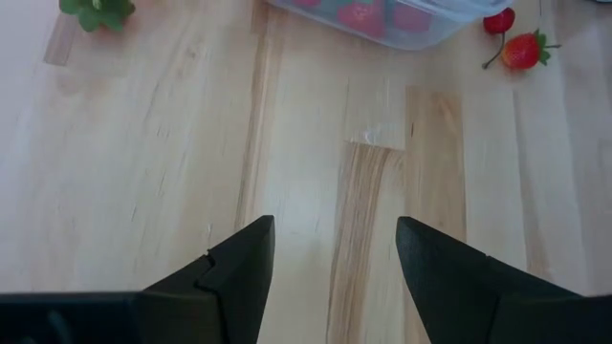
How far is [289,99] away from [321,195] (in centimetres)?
6.4

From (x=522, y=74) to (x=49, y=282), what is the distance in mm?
332

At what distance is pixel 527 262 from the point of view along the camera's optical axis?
7.88 inches

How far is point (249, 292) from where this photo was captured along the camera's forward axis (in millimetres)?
76

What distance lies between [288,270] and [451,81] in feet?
0.573

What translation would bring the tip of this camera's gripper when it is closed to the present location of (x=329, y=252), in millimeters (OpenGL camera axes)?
(2, -25, -68)

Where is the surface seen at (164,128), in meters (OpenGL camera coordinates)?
(-0.082, 0.027, -0.176)

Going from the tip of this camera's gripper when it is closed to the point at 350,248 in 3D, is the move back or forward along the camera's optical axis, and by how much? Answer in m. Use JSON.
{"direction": "forward", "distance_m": 0.071}

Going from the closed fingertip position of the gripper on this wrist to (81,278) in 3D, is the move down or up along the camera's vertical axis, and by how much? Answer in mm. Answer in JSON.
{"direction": "down", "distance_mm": 32}

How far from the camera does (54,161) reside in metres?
0.161

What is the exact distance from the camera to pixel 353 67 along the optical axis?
21.0 cm

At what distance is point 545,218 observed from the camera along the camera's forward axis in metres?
0.211

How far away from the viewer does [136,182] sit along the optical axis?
0.167m

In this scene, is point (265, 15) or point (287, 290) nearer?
point (287, 290)

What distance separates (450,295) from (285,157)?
0.129 meters

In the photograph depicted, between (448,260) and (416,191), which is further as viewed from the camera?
(416,191)

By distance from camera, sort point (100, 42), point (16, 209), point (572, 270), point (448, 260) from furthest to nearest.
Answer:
point (572, 270) → point (100, 42) → point (16, 209) → point (448, 260)

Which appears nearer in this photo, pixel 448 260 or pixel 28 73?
pixel 448 260

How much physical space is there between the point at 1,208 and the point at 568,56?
15.60 inches

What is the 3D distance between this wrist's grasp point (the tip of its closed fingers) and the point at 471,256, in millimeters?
46

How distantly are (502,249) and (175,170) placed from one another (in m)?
0.208

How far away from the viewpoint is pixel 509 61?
0.760ft

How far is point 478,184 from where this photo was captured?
0.207 metres

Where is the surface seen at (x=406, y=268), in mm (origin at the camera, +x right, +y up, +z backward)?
(31, -30, -97)

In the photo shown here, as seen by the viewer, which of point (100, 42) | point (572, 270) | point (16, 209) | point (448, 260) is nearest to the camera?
point (448, 260)

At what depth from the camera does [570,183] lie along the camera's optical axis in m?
0.222

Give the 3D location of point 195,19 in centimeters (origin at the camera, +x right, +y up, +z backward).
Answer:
(-7.2, 9.9, -19.6)
